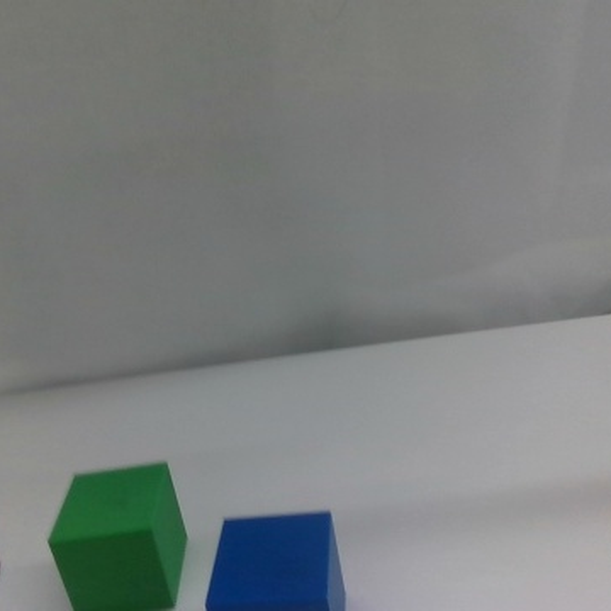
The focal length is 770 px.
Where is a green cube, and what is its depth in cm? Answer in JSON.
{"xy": [117, 540], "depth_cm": 35.9}
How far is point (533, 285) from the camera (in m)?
0.598
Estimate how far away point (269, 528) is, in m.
0.344
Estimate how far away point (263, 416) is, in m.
0.519
